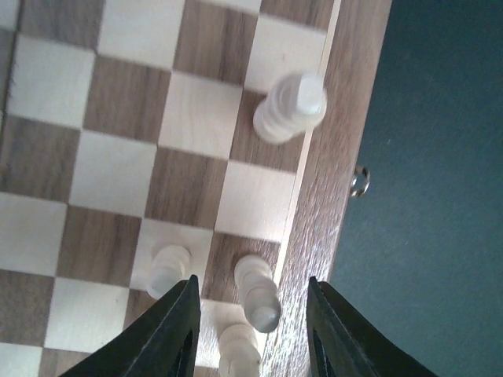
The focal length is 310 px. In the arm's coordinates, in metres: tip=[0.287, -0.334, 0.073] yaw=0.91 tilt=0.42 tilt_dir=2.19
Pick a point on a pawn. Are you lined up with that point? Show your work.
Pawn: pixel (257, 290)
Where the gripper would land: (252, 290)
Error right in the picture ≈ 0.001 m
Error up in the picture ≈ 0.000 m
Picture right, in the arm's axes = (cos(yaw), sin(yaw)) = (cos(0.91), sin(0.91)) = (0.614, 0.790)
Picture up, in the arm's axes = (-sin(yaw), cos(yaw)) = (-0.790, 0.614)
Move = error right × picture right + error up × picture up = 0.001 × (0.614, 0.790) + 0.000 × (-0.790, 0.614) = (0.001, 0.001) m
New position = tip + move = (0.287, -0.334) + (0.001, 0.001) = (0.288, -0.333) m
Distance to move = √(0.001² + 0.001²) = 0.001 m
Lined up (within 0.02 m)? 0.001 < 0.02, so yes
